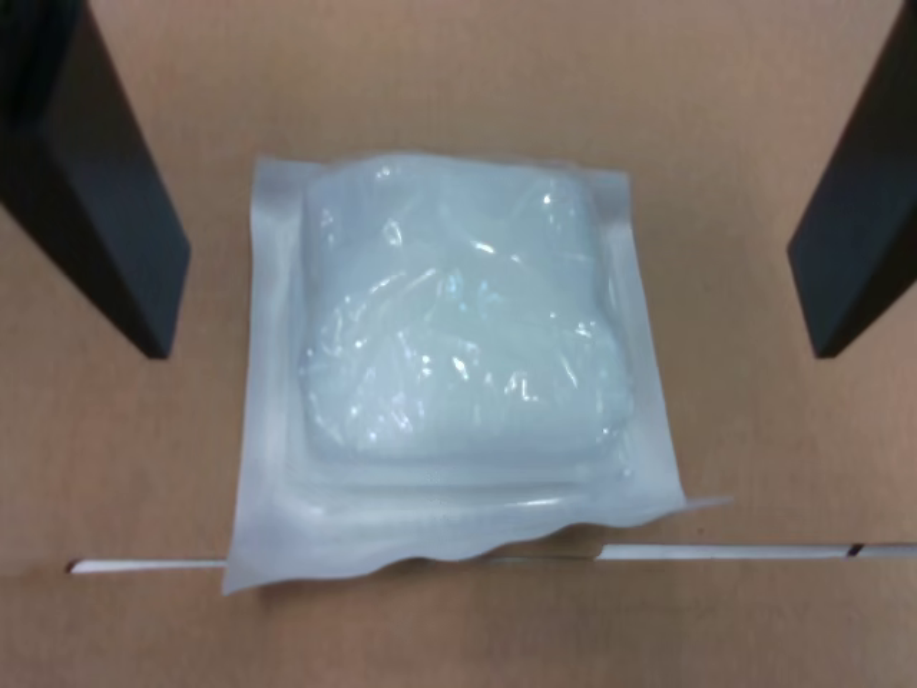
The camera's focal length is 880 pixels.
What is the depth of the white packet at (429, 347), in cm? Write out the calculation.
Real span: about 6.3 cm
Edges: (404, 156), (457, 558)
Apparent span = sqrt((457 - 404)^2 + (558 - 156)^2) = 405 px
Distance = focal length * real span / apparent span = 880 * 6.3 / 405 = 13.7 cm
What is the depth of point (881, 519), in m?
0.15
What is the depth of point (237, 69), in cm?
17.9
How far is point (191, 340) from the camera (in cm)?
15.0
